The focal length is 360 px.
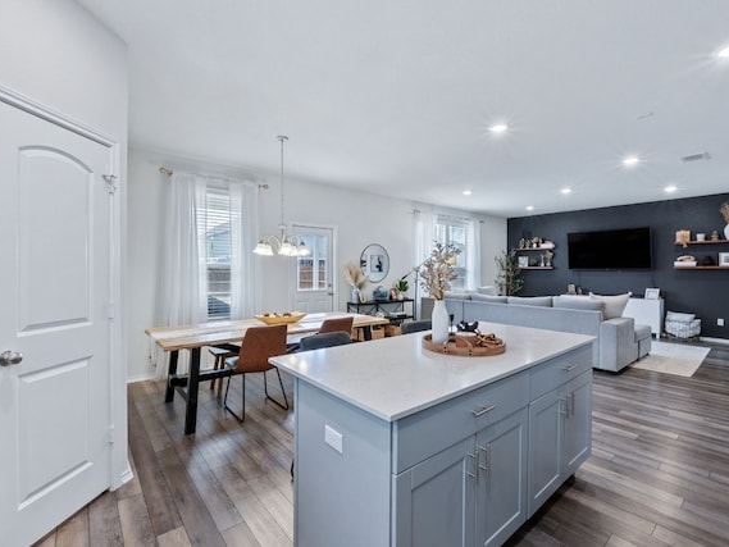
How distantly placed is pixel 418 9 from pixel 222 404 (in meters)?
3.53

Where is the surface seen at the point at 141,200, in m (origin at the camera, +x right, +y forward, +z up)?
(-2.58, 4.21, 0.85)

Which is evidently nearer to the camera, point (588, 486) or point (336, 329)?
point (588, 486)

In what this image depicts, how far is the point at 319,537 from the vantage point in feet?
4.76

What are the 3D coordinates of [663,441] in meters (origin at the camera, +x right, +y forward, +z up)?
(2.27, 2.69, -1.27)

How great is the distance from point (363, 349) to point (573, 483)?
156 centimetres

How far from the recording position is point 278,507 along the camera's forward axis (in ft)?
6.53

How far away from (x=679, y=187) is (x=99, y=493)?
8.04 meters

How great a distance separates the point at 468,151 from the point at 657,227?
5359 mm

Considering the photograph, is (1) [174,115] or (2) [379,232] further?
(2) [379,232]

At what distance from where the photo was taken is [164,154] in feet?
14.3

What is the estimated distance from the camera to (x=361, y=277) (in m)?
6.06

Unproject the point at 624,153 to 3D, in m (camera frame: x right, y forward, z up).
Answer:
(2.98, 4.06, 1.38)

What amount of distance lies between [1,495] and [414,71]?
3182mm

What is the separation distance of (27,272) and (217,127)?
7.56ft

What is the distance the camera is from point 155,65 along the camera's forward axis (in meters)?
2.50

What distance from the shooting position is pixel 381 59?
2.34 meters

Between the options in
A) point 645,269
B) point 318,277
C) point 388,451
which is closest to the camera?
point 388,451

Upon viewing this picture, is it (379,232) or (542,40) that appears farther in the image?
(379,232)

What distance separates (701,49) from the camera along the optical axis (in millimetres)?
2148

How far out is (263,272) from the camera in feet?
16.7

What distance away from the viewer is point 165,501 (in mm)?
2044

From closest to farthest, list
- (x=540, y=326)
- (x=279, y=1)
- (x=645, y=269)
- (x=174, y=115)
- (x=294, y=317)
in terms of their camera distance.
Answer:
(x=279, y=1), (x=174, y=115), (x=294, y=317), (x=540, y=326), (x=645, y=269)
